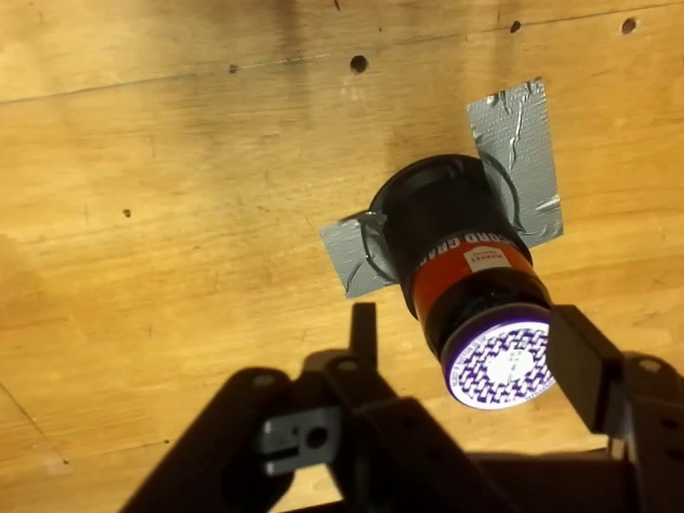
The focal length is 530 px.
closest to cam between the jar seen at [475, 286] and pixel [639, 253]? Closer: the jar seen at [475, 286]
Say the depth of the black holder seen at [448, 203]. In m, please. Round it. About 0.32 meters.
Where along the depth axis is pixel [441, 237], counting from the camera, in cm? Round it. About 30 centimeters from the camera.
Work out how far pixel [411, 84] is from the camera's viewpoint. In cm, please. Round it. Roughly 31 centimeters from the viewpoint.
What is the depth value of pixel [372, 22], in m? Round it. 0.29 meters from the camera.
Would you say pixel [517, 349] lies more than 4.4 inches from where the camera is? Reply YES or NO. YES.
